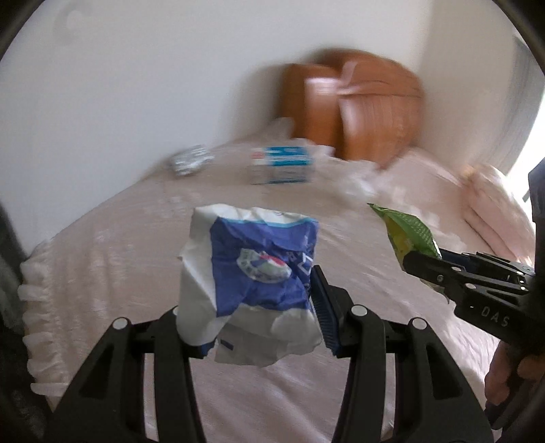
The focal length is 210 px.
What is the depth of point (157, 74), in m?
0.27
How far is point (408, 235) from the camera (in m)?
0.14
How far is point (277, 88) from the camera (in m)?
0.46
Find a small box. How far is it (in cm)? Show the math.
Pixel: (273, 163)
Endpoints: (250, 166), (313, 163)
Size in the image = √((313 − 250)² + (166 − 163)²) = 63 px
Actual size ≈ 11.2 cm
Distance = focal length × actual size ÷ size in the image = 210 × 11.2 ÷ 63 = 37.3 cm
